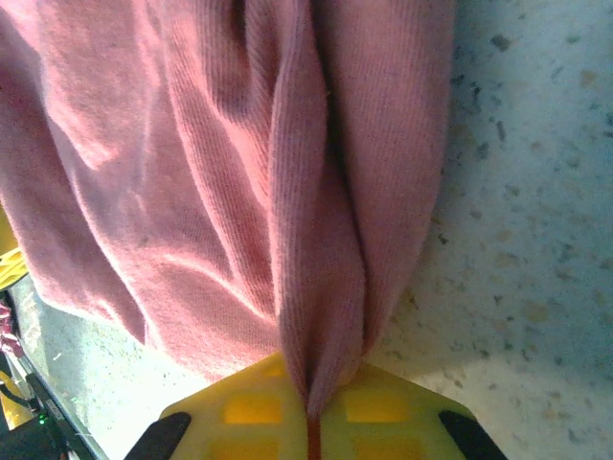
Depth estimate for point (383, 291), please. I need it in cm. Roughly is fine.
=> 7
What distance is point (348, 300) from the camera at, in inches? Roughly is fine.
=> 3
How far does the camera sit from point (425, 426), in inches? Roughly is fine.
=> 2
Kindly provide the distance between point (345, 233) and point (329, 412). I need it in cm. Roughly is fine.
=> 3
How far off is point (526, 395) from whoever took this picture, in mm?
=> 70
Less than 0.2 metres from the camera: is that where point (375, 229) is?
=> yes
